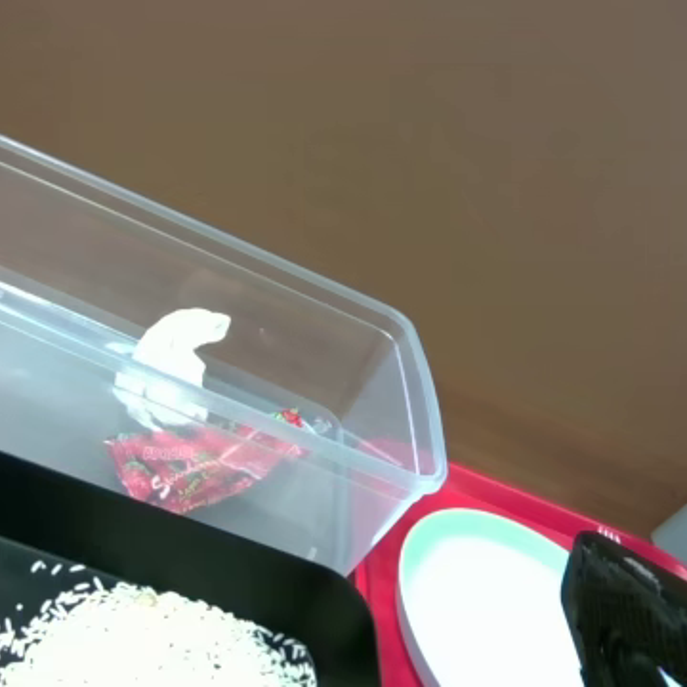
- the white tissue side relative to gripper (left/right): left
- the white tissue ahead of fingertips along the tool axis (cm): 28
